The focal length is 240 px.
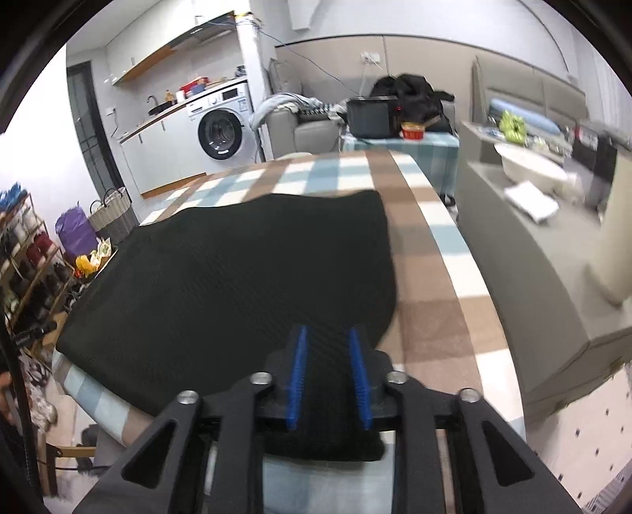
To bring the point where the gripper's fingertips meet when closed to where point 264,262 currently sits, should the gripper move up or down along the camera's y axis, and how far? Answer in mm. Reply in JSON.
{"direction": "up", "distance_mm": 49}

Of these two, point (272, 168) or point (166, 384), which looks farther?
point (272, 168)

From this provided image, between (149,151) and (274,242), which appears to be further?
(149,151)

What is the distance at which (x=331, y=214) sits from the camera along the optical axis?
0.339 m

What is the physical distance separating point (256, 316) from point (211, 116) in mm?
2418

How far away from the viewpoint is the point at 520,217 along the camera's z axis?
22.8 centimetres

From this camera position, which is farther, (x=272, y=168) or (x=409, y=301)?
(x=272, y=168)

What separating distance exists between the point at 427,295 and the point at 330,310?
0.103m

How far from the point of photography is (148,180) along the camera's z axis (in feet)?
7.773

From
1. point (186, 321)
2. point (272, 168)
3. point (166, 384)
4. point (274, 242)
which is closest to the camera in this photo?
point (166, 384)

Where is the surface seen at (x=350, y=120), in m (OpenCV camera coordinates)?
(0.136, -0.820, 1.116)

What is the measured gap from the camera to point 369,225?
310 millimetres

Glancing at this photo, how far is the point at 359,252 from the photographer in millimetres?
274

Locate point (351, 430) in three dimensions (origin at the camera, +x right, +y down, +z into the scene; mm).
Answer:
(18, 106, 137)

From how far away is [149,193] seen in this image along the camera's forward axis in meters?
2.502

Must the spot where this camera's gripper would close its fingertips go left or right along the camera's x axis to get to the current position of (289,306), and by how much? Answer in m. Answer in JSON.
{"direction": "left", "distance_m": 0.036}

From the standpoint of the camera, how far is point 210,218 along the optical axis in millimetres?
389

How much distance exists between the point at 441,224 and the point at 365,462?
1.031 ft

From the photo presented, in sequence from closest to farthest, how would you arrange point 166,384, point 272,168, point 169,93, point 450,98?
point 166,384, point 272,168, point 450,98, point 169,93

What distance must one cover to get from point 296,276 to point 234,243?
0.399ft

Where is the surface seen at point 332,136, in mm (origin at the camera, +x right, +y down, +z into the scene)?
(54, -1045, 1644)

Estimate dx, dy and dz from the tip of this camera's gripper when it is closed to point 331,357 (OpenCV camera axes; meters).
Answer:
(0.004, 0.030, 0.055)

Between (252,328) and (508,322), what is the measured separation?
328 millimetres

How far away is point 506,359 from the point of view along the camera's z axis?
0.542 feet

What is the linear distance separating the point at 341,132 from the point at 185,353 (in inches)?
71.37

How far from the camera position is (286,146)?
178.8cm

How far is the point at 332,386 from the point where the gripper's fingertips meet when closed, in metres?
0.059
